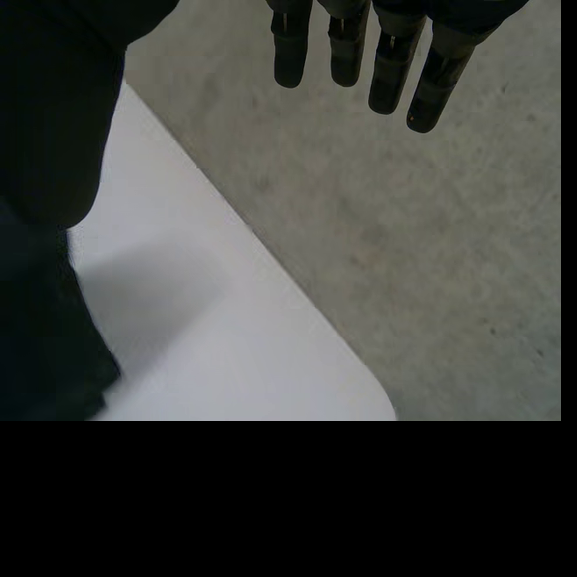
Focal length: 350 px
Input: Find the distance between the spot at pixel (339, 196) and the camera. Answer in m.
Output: 0.579m
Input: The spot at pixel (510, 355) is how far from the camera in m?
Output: 0.558m
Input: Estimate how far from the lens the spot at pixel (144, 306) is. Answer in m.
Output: 0.299m
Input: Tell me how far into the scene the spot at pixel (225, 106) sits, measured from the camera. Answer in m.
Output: 0.596m
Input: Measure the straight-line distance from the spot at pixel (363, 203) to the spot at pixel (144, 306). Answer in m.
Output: 0.387m
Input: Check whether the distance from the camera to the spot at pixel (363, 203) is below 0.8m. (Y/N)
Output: Y
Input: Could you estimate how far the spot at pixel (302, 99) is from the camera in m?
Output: 0.566m
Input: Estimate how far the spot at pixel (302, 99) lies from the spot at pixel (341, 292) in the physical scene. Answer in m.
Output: 0.335m
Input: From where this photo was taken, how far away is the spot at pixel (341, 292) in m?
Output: 0.603m
